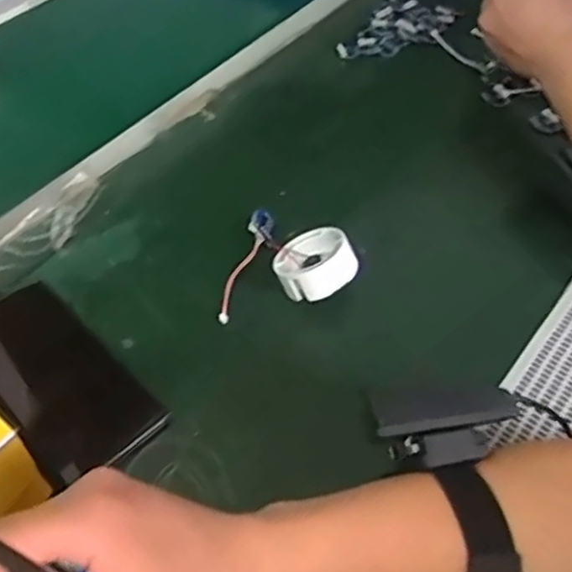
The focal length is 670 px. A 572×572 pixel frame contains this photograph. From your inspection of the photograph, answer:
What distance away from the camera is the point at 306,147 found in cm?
58.8

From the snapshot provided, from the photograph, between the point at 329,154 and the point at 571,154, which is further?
the point at 329,154

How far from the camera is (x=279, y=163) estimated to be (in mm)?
582

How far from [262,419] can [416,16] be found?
1.705 feet

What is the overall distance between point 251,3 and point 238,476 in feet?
2.972

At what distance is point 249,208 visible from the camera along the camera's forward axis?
553mm

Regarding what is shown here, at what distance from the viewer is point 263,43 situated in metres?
0.747

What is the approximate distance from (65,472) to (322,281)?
46.2 cm

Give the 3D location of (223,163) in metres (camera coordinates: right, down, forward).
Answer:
(-0.057, -0.109, 0.583)

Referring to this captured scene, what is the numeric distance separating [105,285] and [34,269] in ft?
0.196

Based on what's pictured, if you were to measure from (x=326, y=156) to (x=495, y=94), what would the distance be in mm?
194

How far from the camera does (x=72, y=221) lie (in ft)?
1.698

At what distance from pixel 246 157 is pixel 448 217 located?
182mm

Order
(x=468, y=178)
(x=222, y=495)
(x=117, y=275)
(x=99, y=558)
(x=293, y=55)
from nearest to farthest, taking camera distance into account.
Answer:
(x=99, y=558), (x=222, y=495), (x=117, y=275), (x=468, y=178), (x=293, y=55)

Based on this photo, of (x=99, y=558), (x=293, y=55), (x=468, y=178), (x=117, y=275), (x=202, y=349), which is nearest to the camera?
(x=99, y=558)

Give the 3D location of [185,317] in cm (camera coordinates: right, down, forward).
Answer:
(-7.3, 2.2, 47.3)

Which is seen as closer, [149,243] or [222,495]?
[222,495]

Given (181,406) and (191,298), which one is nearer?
(181,406)

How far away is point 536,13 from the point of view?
555 millimetres

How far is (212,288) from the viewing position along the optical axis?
0.491 metres

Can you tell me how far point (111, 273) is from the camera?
50.2 cm

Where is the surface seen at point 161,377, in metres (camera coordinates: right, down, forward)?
(-0.083, 0.060, 0.436)

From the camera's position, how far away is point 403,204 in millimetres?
555
